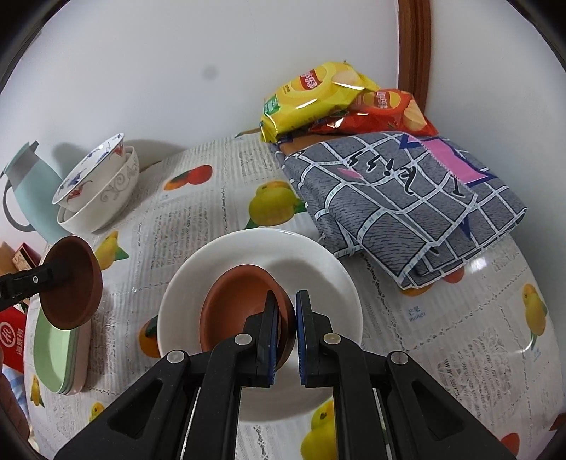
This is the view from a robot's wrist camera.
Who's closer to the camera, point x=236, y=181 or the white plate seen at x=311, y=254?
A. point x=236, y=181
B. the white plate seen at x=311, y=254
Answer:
B
